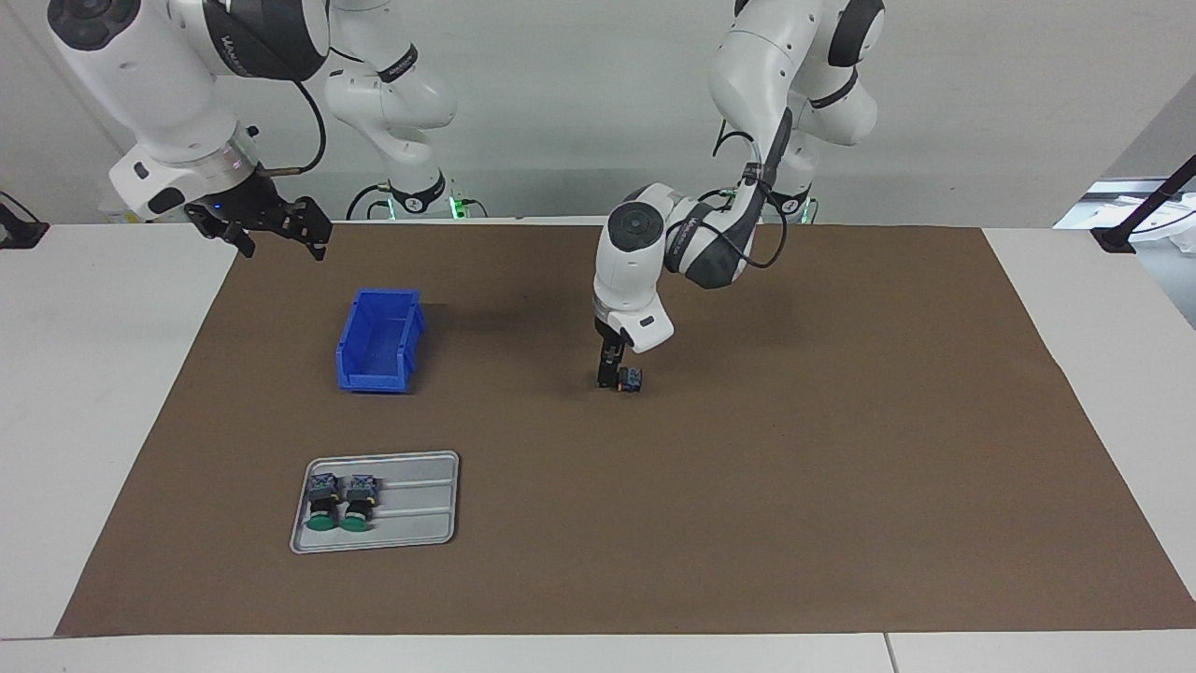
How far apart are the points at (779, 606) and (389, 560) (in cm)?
56.2
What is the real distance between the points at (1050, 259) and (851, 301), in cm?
48.1
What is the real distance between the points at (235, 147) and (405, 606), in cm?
61.4
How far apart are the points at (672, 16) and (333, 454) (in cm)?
132.6
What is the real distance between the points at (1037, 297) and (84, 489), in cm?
172.2
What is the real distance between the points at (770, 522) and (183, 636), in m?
0.835
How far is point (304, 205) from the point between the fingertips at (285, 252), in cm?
11.9
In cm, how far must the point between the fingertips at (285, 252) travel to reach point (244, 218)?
12.8
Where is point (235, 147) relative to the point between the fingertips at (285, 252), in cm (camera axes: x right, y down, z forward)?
5.3, -7.6, -18.6
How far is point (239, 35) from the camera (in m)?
0.511
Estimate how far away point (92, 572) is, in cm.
81.2
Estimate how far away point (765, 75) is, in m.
0.740
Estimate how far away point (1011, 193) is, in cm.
204.5
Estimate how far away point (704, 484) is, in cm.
90.9
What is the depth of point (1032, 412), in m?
0.999
